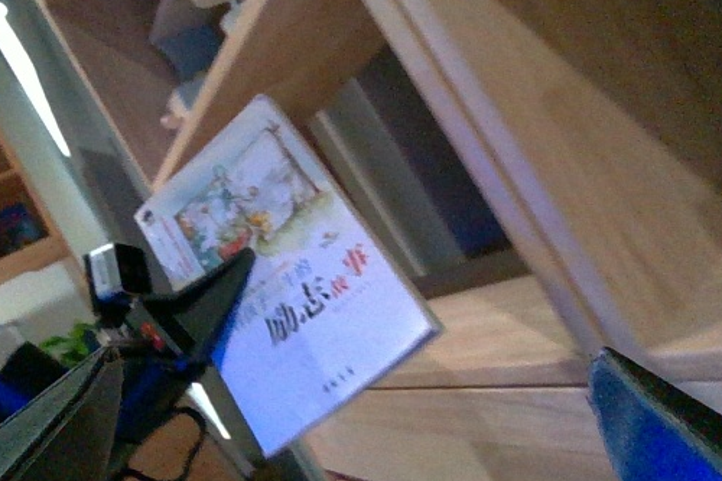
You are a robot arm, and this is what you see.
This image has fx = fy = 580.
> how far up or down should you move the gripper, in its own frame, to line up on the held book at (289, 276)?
Down: 13.9 cm
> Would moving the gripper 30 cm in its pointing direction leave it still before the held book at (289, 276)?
No
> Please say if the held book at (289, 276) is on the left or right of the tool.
Left
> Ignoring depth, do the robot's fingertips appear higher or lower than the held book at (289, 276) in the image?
Lower
